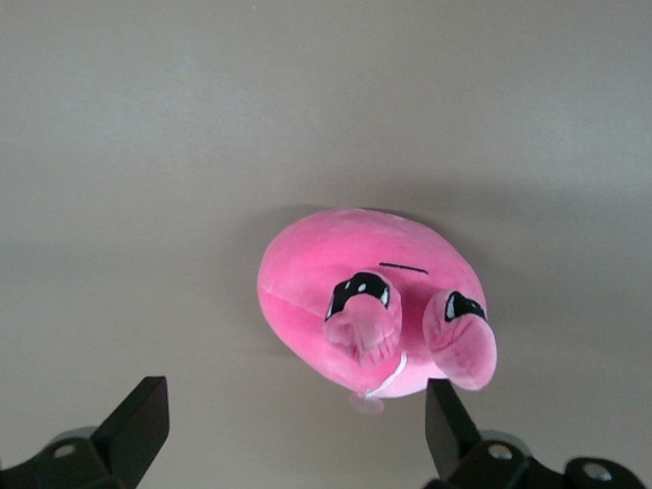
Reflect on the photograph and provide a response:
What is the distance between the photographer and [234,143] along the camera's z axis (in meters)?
0.409

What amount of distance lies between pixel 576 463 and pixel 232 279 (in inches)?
14.53

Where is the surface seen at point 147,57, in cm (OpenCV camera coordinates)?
(-16.3, -17.1, 39.4)

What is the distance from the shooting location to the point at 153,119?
1.330ft

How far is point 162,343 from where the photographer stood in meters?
0.451

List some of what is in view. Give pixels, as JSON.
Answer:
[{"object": "pink toy", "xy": [332, 290]}]

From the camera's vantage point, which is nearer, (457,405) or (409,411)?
(457,405)

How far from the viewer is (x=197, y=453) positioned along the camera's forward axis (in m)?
0.476

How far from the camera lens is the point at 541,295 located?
17.21 inches

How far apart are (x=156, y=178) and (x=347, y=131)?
0.187m

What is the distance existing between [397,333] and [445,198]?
202 millimetres

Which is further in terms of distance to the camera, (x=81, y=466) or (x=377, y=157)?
(x=377, y=157)

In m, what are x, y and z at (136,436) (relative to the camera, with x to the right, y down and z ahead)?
(-0.055, 0.056, 0.127)

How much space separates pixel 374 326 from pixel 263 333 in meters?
0.228

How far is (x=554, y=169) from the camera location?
1.352ft

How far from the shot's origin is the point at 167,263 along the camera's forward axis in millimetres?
434

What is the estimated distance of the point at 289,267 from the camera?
1.073ft

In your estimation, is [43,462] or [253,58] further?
[253,58]
